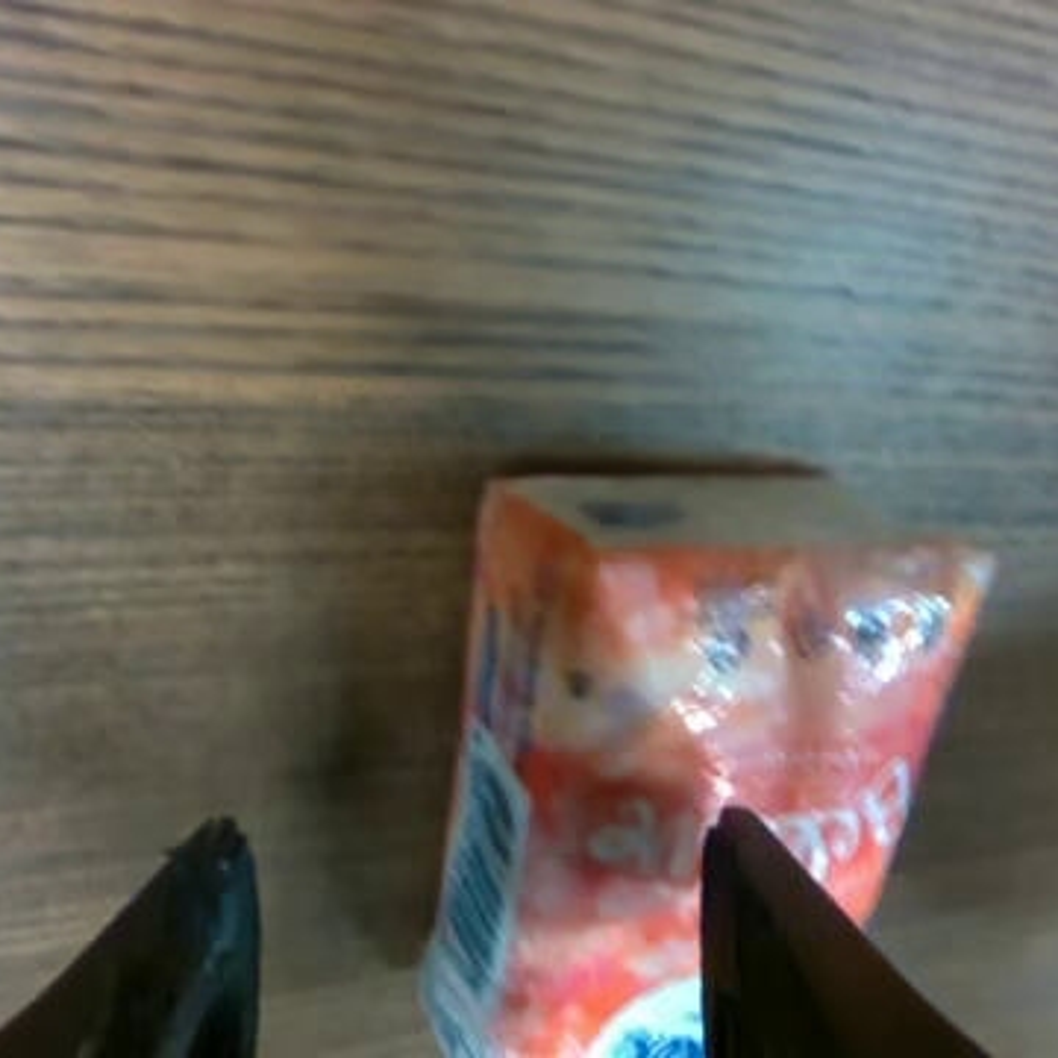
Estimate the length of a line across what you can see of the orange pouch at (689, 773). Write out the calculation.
Physical size ~ 5.1 cm
Opposite edges: (464, 745), (910, 801)
Size in the image = sqrt((910 - 464)**2 + (801 - 745)**2) = 450 px
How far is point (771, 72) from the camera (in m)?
0.103
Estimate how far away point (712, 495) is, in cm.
11.0
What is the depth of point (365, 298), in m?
0.096
